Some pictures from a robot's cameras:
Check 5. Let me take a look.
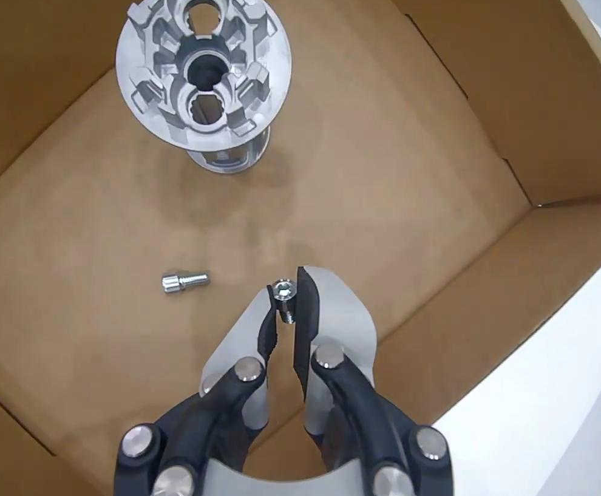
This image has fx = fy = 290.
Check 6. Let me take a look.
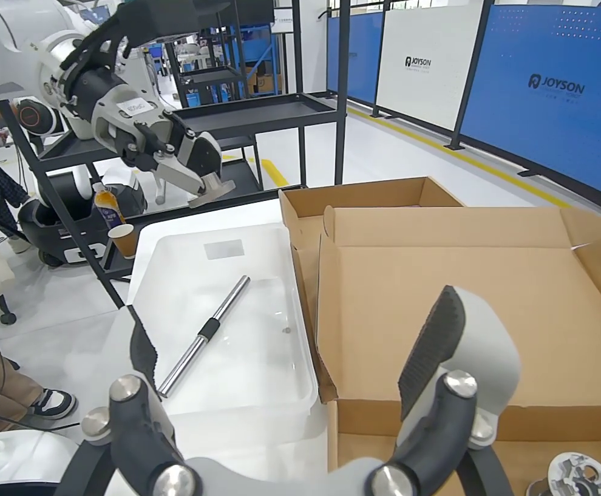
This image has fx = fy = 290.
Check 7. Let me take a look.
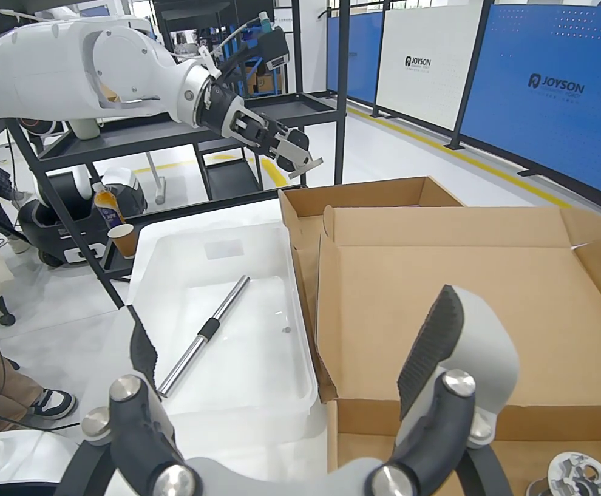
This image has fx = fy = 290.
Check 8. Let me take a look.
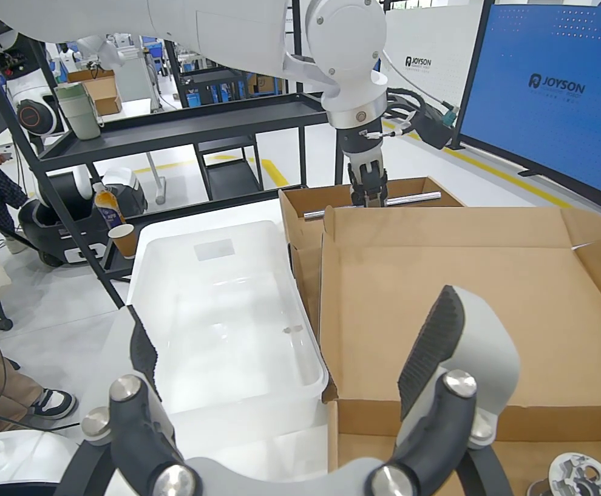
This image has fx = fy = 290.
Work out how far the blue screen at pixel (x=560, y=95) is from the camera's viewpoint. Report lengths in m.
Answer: ~1.588 meters
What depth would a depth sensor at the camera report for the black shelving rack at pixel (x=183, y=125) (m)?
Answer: ~0.808 meters
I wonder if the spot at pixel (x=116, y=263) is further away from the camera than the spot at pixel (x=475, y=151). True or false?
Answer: false
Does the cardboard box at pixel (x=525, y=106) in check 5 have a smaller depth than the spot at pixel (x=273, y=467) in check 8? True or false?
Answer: true
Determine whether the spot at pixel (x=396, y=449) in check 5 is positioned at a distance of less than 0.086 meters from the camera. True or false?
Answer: true
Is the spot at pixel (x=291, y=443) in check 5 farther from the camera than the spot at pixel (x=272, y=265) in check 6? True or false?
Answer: false
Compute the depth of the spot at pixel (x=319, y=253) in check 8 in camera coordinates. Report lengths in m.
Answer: ~0.424 meters
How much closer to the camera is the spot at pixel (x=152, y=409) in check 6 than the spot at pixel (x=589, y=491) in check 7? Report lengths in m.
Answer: 0.112 meters
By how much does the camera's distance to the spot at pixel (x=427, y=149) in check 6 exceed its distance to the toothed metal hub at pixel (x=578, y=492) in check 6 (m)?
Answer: ~2.201 meters
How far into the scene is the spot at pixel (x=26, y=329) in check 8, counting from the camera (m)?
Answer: ~1.198 meters
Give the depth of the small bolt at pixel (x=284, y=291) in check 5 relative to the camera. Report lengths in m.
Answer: ~0.119 meters
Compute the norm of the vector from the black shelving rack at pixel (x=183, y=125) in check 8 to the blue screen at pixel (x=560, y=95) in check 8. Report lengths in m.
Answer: ~1.987 meters
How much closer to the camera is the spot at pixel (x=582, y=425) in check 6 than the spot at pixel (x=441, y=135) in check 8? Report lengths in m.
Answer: 0.156 meters
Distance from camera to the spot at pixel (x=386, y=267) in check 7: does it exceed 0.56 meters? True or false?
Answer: false
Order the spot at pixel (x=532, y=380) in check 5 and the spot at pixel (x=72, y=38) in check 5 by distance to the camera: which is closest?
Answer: the spot at pixel (x=72, y=38) in check 5
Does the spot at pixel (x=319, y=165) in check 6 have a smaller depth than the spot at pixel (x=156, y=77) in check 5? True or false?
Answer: false
